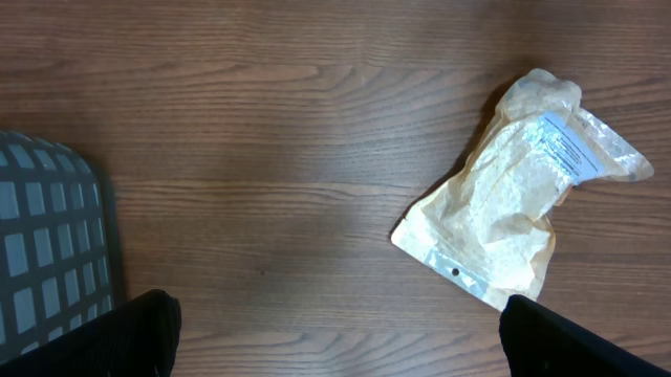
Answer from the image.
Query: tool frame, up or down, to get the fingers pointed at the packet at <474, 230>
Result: Down.
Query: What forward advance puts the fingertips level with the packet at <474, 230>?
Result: 209mm.
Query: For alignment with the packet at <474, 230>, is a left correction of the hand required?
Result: No.
